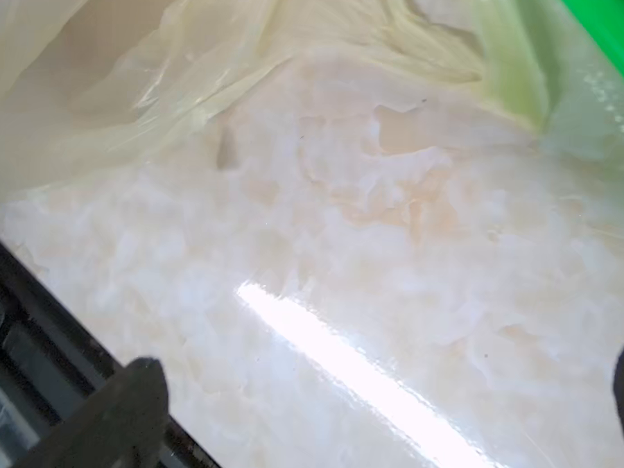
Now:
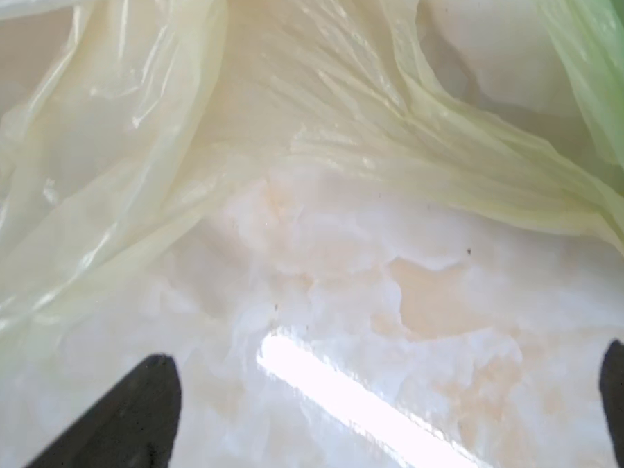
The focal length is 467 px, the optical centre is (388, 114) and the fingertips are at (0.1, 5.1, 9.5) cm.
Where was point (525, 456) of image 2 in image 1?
[449, 224]
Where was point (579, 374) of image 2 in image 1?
[487, 173]
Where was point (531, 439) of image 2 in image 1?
[454, 213]
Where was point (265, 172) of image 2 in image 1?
[303, 53]
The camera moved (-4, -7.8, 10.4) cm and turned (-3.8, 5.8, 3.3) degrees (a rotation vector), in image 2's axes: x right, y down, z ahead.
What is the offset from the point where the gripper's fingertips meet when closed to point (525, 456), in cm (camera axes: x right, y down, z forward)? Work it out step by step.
Same point in image 1: (449, 224)
Lens distortion: small
Corrected for the turn = (449, 224) rotated by (3.8, -5.8, -3.3) degrees = (406, 189)
Parallax in y = 189 − 456 = -267 px
Pixels from centre = 189 − 114 = 75 px
Depth = (focal length × move down − pixels from centre × move ahead) ÷ parallax = (467 × (-7.8) − 75 × 10.4) ÷ (-267) = (-3642.6 − 780) ÷ (-267) = -4422.6 ÷ (-267) = 16.6 cm
Right of the camera ≈ 4.9 cm
Down from the camera ≈ 11.4 cm
Offset = (right, down, depth) − fingertips = (4.9, 11.4, 16.6) − (0.1, 5.1, 9.5) = (4.8, 6.3, 7.1) cm
Between the fingers? no
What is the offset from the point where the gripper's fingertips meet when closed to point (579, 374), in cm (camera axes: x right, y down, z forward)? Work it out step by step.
Same point in image 1: (487, 173)
Lens distortion: small
Corrected for the turn = (487, 173) rotated by (3.8, -5.8, -3.3) degrees = (440, 137)
Parallax in y = 137 − 374 = -237 px
Pixels from centre = 137 − 114 = 23 px
Depth = (focal length × move down − pixels from centre × move ahead) ÷ parallax = (467 × (-7.8) − 23 × 10.4) ÷ (-237) = (-3642.6 − 239.2) ÷ (-237) = -3881.8 ÷ (-237) = 16.4 cm
Right of the camera ≈ 6.7 cm
Down from the camera ≈ 8.6 cm
Offset = (right, down, depth) − fingertips = (6.7, 8.6, 16.4) − (0.1, 5.1, 9.5) = (6.6, 3.5, 6.9) cm
Between the fingers? no
